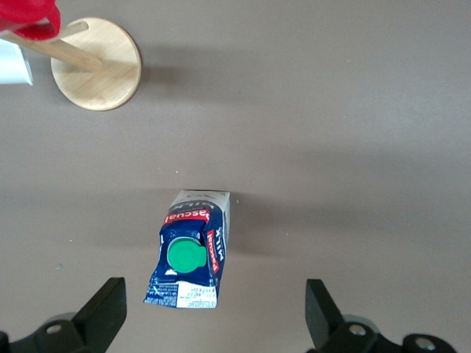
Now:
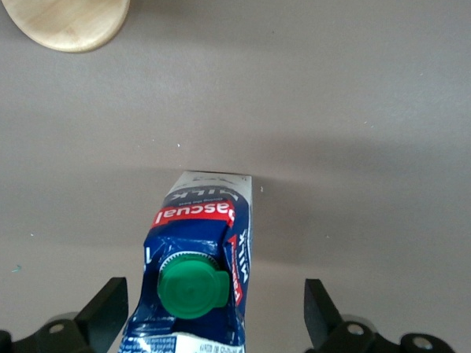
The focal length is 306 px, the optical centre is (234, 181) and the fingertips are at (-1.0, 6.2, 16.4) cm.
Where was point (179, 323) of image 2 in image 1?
[179, 276]
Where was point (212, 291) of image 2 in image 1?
[196, 257]
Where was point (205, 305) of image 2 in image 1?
[193, 265]
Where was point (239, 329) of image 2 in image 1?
[213, 279]
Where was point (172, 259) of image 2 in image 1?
[174, 241]
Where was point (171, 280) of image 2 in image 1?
[174, 252]
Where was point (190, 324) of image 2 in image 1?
[185, 276]
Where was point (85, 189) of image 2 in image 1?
[110, 206]
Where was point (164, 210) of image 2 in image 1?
[169, 215]
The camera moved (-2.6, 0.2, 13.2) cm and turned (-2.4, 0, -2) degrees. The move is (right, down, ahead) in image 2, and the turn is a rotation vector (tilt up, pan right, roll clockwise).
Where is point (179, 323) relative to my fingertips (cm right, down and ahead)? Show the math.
Match in image 1: (179, 276)
Lens distortion: small
With the camera's turn undone = (179, 276) rotated by (2.4, 0, 2) degrees = (177, 260)
Parallax in y = 260 - 323 = -63 px
Pixels from centre = 260 - 181 = 79 px
Depth = (focal length * move down - pixels from centre * move ahead) / parallax = (306 * 0.2 - 79 * 13.2) / (-63) = (61.2 - 1042.8) / (-63) = -981.6 / (-63) = 15.6 cm
Right of the camera = (x - centre x) * depth / focal length = (179 - 234) * 15.6 / 306 = -2.8 cm
Down from the camera = (y - centre y) * depth / focal length = (323 - 181) * 15.6 / 306 = 7.2 cm
From the fingertips = (right, down, depth) - fingertips = (-2.8, 7.2, 15.6) - (-1.0, 6.2, 16.4) = (-1.8, 1.0, -0.8) cm
Between the fingers? yes
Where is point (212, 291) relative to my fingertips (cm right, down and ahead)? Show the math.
Match in image 1: (196, 257)
Lens distortion: small
With the camera's turn undone = (196, 257) rotated by (2.4, 0, 2) degrees = (194, 242)
Parallax in y = 242 - 291 = -49 px
Pixels from centre = 242 - 181 = 61 px
Depth = (focal length * move down - pixels from centre * move ahead) / parallax = (306 * 0.2 - 61 * 13.2) / (-49) = (61.2 - 805.2) / (-49) = -744 / (-49) = 15.2 cm
Right of the camera = (x - centre x) * depth / focal length = (212 - 234) * 15.2 / 306 = -1.1 cm
Down from the camera = (y - centre y) * depth / focal length = (291 - 181) * 15.2 / 306 = 5.5 cm
From the fingertips = (right, down, depth) - fingertips = (-1.1, 5.5, 15.2) - (-1.0, 6.2, 16.4) = (-0.1, -0.7, -1.2) cm
Between the fingers? yes
